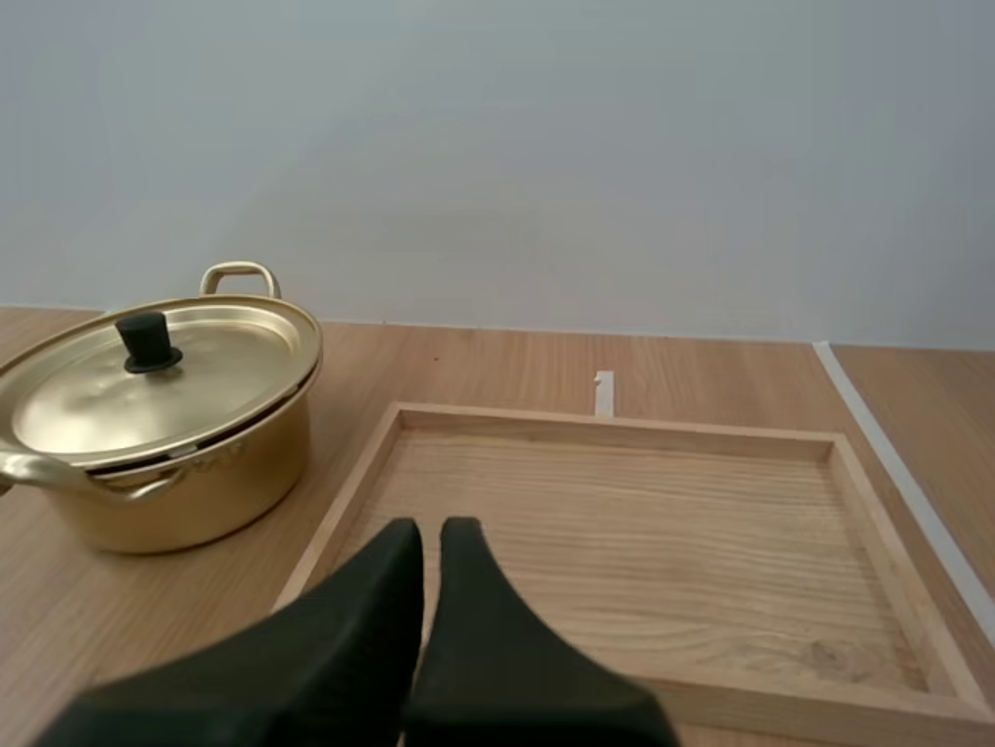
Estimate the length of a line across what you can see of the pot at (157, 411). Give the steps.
True size ≈ 12.5 cm
Edges: (118, 313), (216, 538)
Apparent size = √((216 - 118)² + (538 - 313)²) = 245 px
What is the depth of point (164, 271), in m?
0.529
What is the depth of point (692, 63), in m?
0.382
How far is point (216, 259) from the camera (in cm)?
51.3
